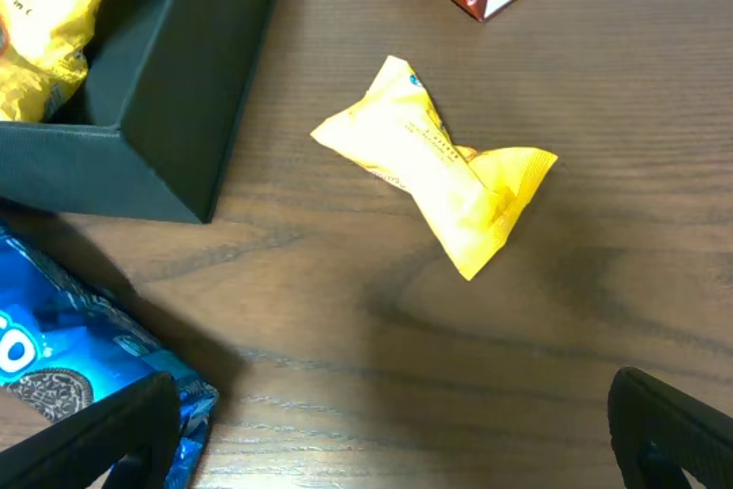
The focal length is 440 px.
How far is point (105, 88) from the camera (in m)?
0.259
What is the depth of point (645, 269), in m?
0.211
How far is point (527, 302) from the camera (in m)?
0.207
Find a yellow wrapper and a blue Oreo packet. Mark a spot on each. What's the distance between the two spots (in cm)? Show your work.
Yellow wrapper: pixel (470, 188), depth ≈ 18.6 cm
Blue Oreo packet: pixel (45, 332), depth ≈ 16.7 cm
Gap across the image ≈ 17.5 cm
Depth gap = 18.6 - 16.7 = 1.9 cm
Total distance = √(gap across the image² + depth gap²) = √(17.5² + 1.9²) = 17.6 cm
